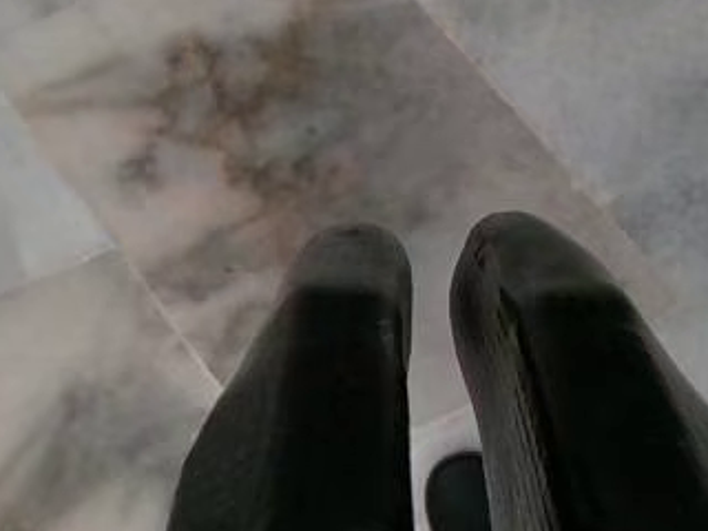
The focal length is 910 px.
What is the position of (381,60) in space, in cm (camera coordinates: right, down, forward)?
(2.3, -16.4, 70.9)

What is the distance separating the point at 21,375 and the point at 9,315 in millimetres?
50

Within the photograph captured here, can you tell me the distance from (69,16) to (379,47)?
0.884ft

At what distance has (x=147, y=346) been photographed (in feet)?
2.377

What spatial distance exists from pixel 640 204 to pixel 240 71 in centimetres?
33.5

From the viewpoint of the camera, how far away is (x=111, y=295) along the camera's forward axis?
2.397 ft

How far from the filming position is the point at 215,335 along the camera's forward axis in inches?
28.22

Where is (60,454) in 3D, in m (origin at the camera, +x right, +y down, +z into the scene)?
(-0.235, 0.151, 0.732)

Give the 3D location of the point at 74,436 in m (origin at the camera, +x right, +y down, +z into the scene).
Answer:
(-0.224, 0.137, 0.731)

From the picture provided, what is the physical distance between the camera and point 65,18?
752mm

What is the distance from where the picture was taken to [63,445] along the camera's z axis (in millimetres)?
732

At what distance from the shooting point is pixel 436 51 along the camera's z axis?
704mm

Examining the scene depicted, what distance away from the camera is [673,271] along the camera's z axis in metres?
0.673

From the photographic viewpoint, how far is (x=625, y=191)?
68.0 cm

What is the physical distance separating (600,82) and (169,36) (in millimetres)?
354

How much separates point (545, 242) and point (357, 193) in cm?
62.2

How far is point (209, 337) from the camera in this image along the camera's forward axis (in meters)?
0.718

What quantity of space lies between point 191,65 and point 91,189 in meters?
0.131
